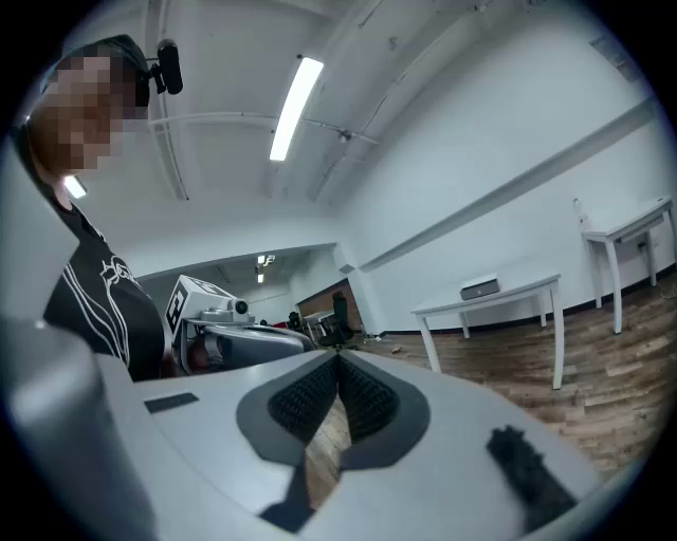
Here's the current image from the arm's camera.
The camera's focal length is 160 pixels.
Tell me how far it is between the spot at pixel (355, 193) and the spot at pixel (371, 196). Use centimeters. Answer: About 39.9 centimeters.
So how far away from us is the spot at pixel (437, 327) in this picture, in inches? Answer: About 82.3 inches.
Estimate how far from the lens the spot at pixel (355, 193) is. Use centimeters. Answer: About 270.9 centimeters.
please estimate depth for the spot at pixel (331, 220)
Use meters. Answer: About 3.250 meters.
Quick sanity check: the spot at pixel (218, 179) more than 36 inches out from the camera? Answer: Yes.
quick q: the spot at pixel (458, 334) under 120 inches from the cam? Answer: Yes.
